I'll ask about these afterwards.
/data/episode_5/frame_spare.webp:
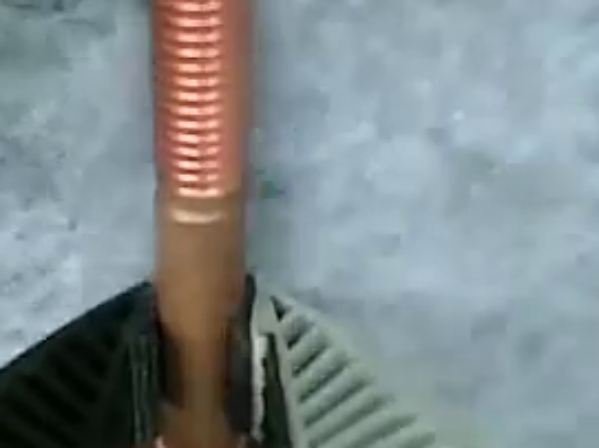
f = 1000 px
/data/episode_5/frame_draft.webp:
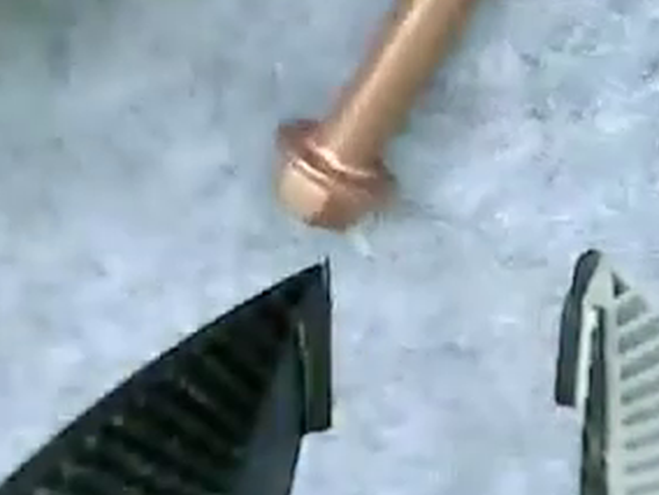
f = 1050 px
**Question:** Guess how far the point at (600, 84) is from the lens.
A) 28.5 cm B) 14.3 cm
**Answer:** B)

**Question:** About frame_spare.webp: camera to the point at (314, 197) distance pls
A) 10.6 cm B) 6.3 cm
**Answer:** A)

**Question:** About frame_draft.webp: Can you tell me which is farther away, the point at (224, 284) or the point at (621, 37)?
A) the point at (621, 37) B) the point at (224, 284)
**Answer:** B)

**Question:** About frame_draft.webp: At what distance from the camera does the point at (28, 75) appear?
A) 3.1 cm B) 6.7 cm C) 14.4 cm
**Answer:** C)

